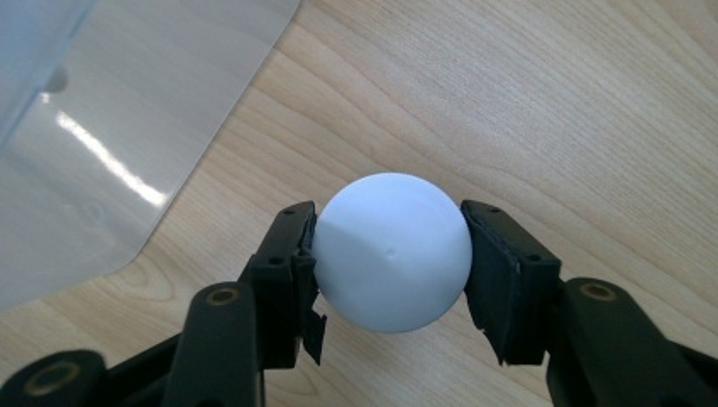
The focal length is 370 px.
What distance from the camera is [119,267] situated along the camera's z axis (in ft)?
0.535

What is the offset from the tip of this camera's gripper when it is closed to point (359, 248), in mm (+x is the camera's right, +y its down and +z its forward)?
(-9, 4, -25)

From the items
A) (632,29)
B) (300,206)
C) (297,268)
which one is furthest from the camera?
(632,29)

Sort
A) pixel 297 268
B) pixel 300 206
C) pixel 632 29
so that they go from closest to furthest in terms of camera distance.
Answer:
pixel 297 268, pixel 300 206, pixel 632 29

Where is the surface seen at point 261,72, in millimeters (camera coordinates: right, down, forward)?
(-42, -57, 160)

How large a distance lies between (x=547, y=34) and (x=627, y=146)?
59 millimetres

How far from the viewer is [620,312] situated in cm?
6.1

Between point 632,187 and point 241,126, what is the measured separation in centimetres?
17.0

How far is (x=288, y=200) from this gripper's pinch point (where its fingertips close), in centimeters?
6.2

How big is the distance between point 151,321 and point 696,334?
0.237m

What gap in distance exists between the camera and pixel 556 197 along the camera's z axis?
0.157 metres

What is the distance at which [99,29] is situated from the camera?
16.1 cm

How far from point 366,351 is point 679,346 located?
12.1 cm

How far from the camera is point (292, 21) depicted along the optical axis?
159mm

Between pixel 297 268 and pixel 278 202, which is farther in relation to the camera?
pixel 278 202

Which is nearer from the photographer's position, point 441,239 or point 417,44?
point 441,239

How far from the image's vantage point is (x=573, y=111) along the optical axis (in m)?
0.156

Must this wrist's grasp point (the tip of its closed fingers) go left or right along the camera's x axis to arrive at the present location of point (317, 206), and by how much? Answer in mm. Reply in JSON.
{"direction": "left", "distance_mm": 27}

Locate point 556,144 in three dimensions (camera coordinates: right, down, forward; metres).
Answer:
(0.085, -0.025, 0.157)

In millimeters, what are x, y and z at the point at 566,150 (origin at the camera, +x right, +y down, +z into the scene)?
(89, -23, 157)

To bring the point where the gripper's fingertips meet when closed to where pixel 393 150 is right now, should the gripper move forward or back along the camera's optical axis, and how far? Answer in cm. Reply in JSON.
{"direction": "forward", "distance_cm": 4.6}

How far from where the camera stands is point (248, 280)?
0.073m

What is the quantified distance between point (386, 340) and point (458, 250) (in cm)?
8.7

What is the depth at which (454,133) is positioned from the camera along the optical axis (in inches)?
6.22

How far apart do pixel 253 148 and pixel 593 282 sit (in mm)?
134

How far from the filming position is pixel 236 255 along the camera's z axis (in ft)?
0.530

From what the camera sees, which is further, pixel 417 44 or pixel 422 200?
pixel 417 44
